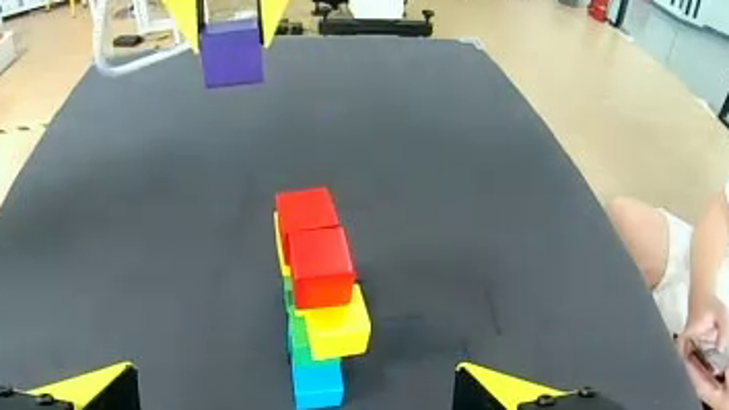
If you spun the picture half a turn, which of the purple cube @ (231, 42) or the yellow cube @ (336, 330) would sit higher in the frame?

The yellow cube

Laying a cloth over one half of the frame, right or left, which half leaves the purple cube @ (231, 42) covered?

Left

